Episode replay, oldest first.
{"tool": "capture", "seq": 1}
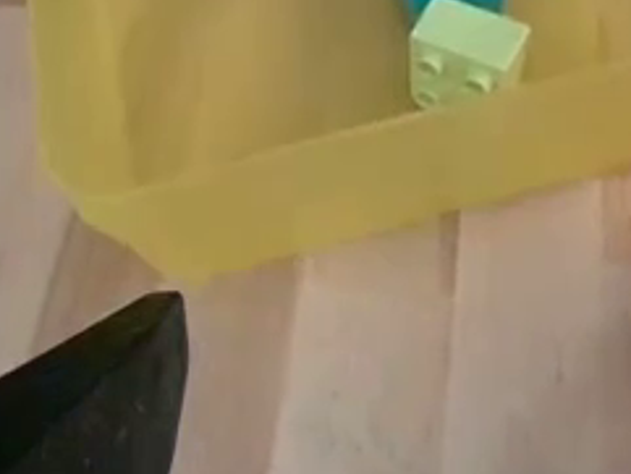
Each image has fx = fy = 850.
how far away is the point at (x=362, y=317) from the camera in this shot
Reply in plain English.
The point at (x=362, y=317) sits about 252 millimeters away.

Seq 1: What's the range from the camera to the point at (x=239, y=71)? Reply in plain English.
Looks like 300 millimeters.

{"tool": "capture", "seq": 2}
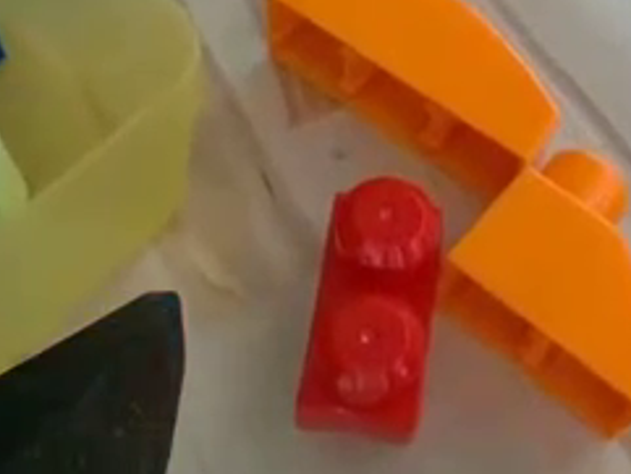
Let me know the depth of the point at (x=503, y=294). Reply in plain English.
The camera is 214 millimeters from the point at (x=503, y=294).

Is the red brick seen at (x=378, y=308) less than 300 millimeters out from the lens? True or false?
True.

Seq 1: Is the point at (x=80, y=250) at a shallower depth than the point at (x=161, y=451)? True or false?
False.

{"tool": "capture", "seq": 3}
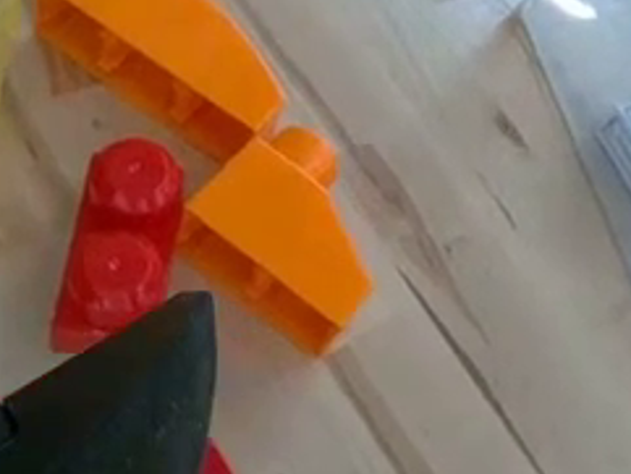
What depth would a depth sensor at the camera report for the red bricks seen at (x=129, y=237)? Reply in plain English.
About 256 millimeters from the camera.

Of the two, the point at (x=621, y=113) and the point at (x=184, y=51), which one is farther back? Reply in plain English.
It would be the point at (x=621, y=113).

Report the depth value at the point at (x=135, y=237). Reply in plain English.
257 millimeters.

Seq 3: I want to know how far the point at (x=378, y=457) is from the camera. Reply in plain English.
Approximately 281 millimeters.

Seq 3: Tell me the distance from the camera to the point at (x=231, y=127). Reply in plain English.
298 millimeters from the camera.

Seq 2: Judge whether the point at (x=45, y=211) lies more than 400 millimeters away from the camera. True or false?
False.

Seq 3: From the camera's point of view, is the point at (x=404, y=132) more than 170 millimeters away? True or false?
True.

